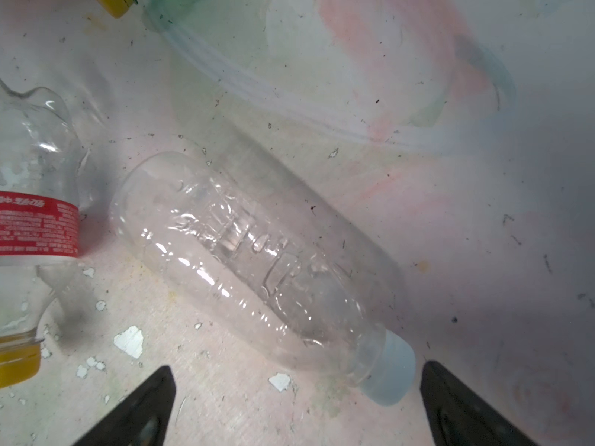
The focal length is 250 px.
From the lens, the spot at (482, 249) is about 5.8 inches away.
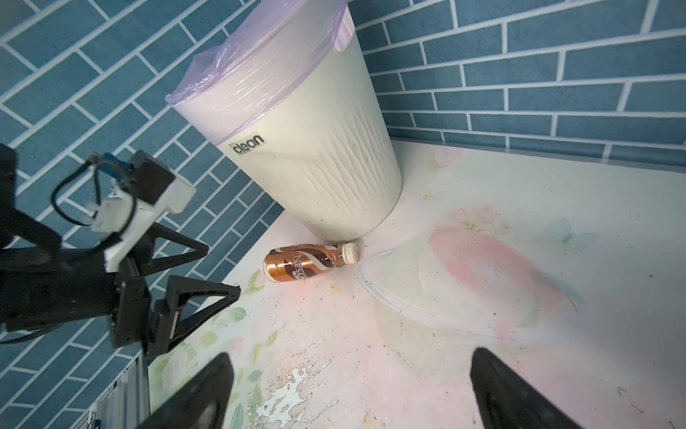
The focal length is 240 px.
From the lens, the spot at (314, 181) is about 13.5 inches away.
